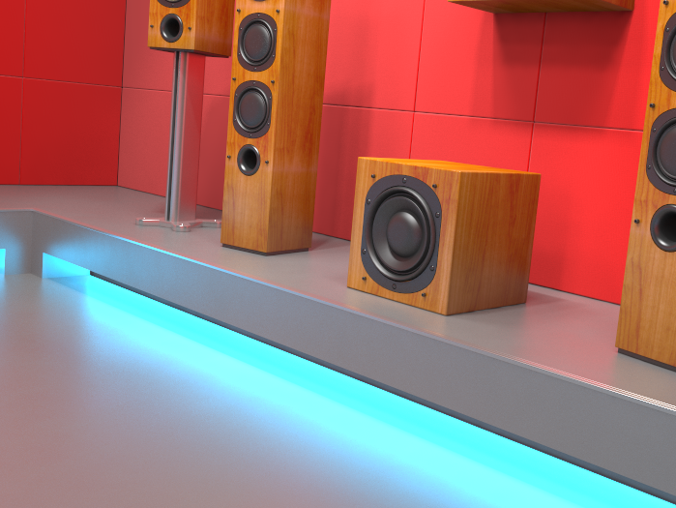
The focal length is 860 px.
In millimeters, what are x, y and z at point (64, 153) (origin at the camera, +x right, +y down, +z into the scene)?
(-1327, -490, 4259)

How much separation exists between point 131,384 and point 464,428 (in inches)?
33.1

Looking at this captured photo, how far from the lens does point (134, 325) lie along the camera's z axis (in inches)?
109

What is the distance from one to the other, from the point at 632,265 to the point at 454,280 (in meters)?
0.45

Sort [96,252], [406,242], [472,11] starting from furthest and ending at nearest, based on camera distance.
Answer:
[96,252] → [472,11] → [406,242]

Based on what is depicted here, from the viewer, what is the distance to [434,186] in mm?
2105

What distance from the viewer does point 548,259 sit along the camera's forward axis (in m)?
2.59

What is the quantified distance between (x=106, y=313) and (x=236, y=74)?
0.89m

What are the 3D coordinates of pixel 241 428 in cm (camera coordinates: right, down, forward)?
(-22, 39, 196)

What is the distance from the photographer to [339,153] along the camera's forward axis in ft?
10.7

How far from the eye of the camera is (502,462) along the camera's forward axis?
187 cm

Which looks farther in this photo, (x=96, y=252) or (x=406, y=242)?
(x=96, y=252)

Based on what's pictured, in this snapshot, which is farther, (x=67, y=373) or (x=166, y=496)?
(x=67, y=373)

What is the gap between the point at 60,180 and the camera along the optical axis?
168 inches

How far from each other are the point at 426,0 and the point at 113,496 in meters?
1.98

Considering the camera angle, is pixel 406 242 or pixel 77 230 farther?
pixel 77 230

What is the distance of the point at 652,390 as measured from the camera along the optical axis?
1.62 meters

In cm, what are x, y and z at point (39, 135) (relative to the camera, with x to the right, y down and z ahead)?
(-141, -56, 416)

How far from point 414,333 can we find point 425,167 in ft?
1.44

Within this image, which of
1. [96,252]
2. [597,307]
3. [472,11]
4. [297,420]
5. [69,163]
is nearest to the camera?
[297,420]

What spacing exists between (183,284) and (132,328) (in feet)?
0.79

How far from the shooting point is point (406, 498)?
1657mm

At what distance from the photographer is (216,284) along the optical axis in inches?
98.9
